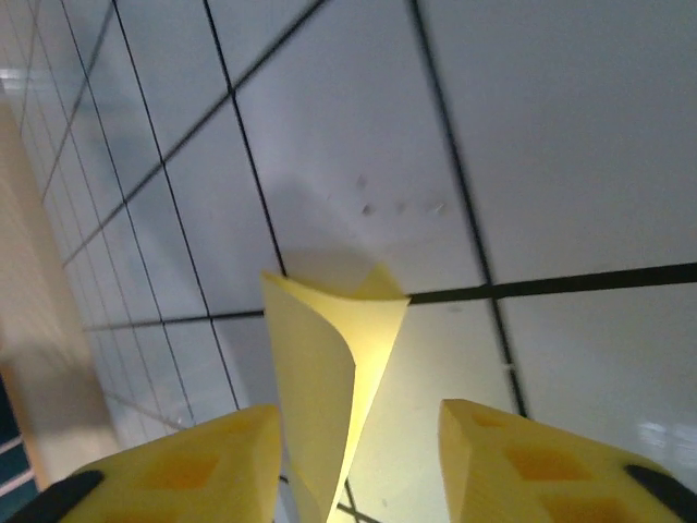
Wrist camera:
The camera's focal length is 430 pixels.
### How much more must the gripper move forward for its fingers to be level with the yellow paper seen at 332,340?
About 6.6 centimeters along the axis.

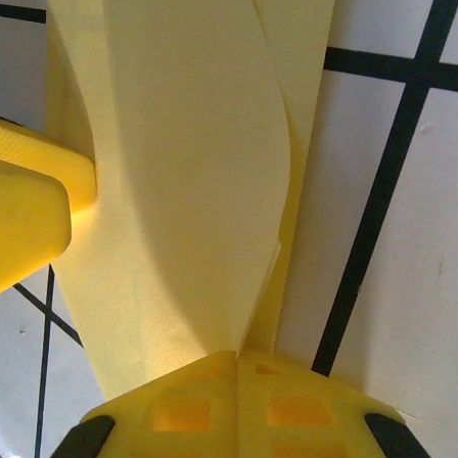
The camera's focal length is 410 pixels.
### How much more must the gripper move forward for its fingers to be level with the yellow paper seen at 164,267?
About 2.2 centimeters along the axis.

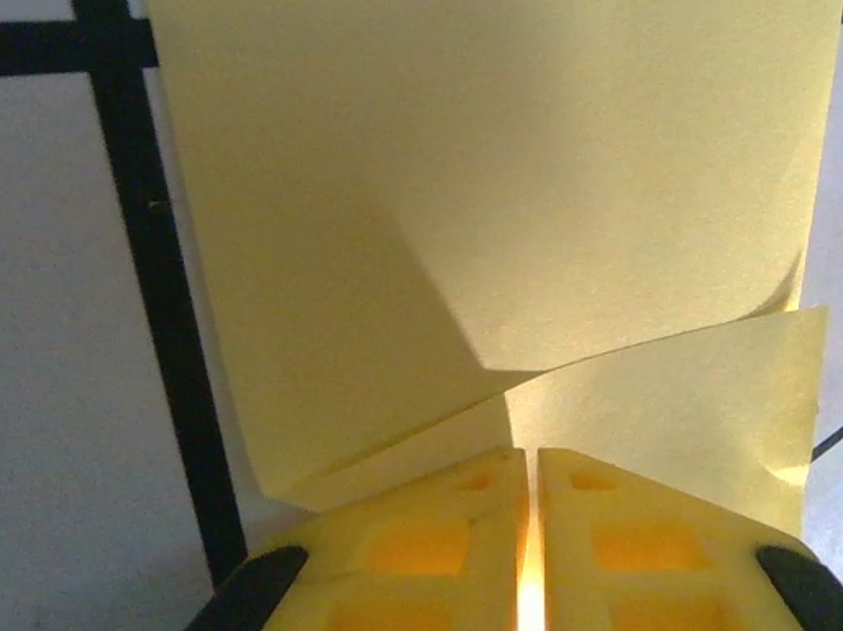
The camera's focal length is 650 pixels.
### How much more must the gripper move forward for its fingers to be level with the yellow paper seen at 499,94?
About 0.8 centimeters along the axis.

